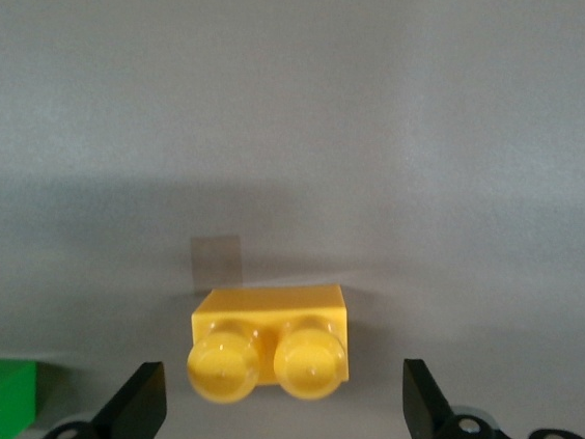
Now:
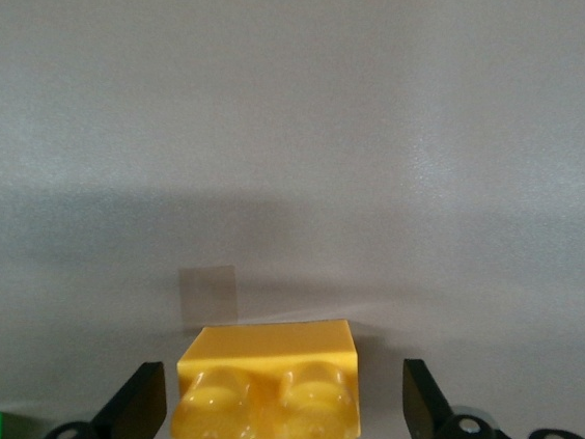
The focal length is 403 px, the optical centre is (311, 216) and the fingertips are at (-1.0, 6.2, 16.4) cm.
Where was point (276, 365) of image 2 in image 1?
[276, 317]
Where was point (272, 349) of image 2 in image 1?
[273, 305]
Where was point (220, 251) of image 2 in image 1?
[227, 223]
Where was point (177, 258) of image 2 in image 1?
[189, 229]
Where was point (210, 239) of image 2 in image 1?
[218, 212]
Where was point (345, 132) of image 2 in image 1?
[340, 116]
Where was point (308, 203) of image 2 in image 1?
[306, 181]
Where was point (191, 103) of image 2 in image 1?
[201, 89]
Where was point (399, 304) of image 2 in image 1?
[387, 271]
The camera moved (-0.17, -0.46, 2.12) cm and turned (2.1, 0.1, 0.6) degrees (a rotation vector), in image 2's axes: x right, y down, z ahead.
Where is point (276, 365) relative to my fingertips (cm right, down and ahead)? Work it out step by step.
In image 1: (276, 317)
Lens distortion: small
Corrected for the turn = (276, 317) rotated by (-2.1, -0.1, -0.6) degrees = (276, 333)
Parallax in y = 333 − 365 = -32 px
Pixels from centre = 333 − 216 = 117 px
Depth = (focal length × move down − pixels from centre × move ahead) / parallax = (403 × (-0.46) − 117 × 2.12) / (-32) = (-185.38 − 248.04) / (-32) = -433.42 / (-32) = 13.5 cm
Right of the camera = (x − centre x) × depth / focal length = (276 − 311) × 13.5 / 403 = -1.2 cm
Down from the camera = (y − centre y) × depth / focal length = (365 − 216) × 13.5 / 403 = 5.0 cm
Offset = (right, down, depth) − fingertips = (-1.2, 5.0, 13.5) − (-1.0, 6.2, 16.4) = (-0.2, -1.2, -2.9) cm
Between the fingers? maybe
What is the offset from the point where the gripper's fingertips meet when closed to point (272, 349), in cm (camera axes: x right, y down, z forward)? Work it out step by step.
In image 1: (273, 305)
Lens distortion: small
Corrected for the turn = (273, 305) rotated by (-2.1, -0.1, -0.6) degrees = (273, 321)
Parallax in y = 321 − 349 = -28 px
Pixels from centre = 321 − 216 = 105 px
Depth = (focal length × move down − pixels from centre × move ahead) / parallax = (403 × (-0.46) − 105 × 2.12) / (-28) = (-185.38 − 222.6) / (-28) = -407.98 / (-28) = 14.6 cm
Right of the camera = (x − centre x) × depth / focal length = (272 − 311) × 14.6 / 403 = -1.4 cm
Down from the camera = (y − centre y) × depth / focal length = (349 − 216) × 14.6 / 403 = 4.8 cm
Offset = (right, down, depth) − fingertips = (-1.4, 4.8, 14.6) − (-1.0, 6.2, 16.4) = (-0.4, -1.4, -1.8) cm
Between the fingers? maybe
